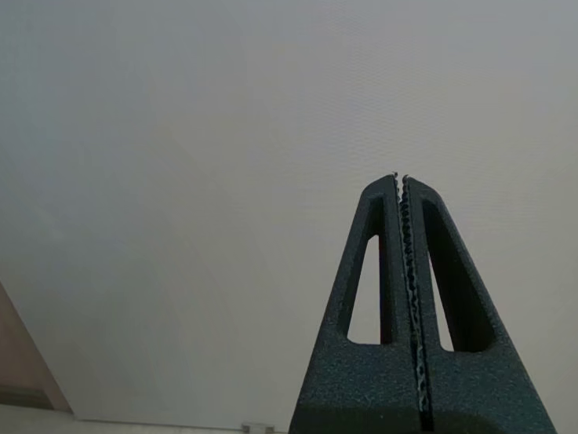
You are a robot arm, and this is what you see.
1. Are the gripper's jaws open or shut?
Shut
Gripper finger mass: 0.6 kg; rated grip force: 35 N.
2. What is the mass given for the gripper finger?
0.6 kg
3. Which of these is closer to the viewer: the spot at <294, 44> or the spot at <256, 432>?
The spot at <294, 44>.
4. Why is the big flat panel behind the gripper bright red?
It isn't red; it's a pale grey.
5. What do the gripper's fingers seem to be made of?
They seem to be made of dark, slightly speckled plastic.
